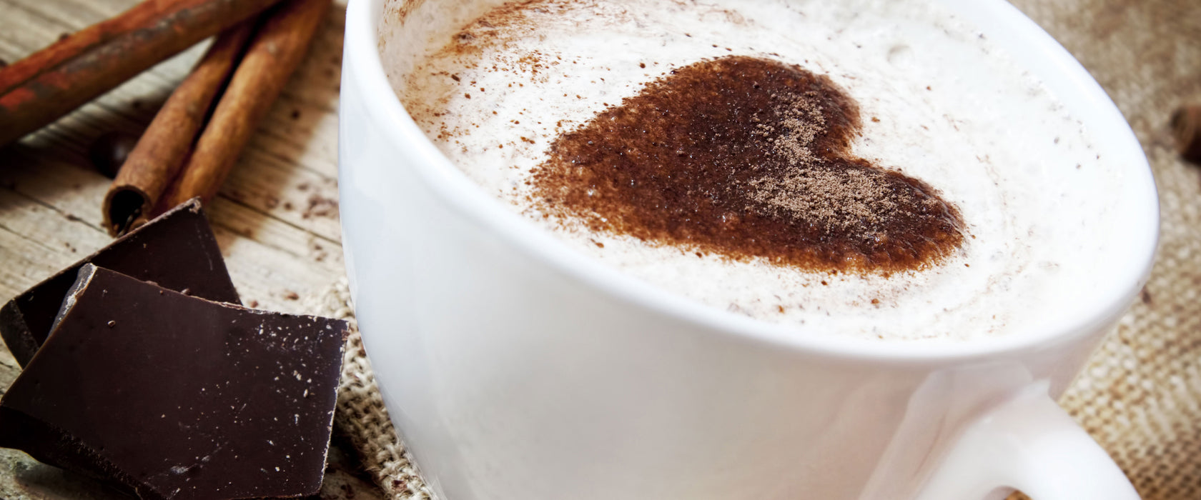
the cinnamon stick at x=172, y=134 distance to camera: 7.9 inches
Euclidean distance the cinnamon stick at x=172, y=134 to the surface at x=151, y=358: 2.4 inches
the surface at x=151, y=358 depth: 5.9 inches
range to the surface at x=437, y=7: 6.3 inches
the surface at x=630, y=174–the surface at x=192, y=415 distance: 2.2 inches
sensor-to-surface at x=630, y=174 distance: 5.5 inches
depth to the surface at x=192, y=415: 5.9 inches
